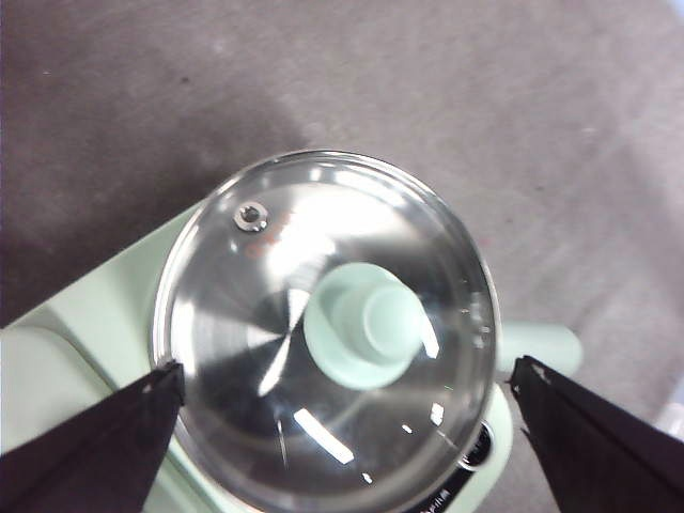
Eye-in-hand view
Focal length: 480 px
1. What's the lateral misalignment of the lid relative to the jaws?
Left by 1 centimeter.
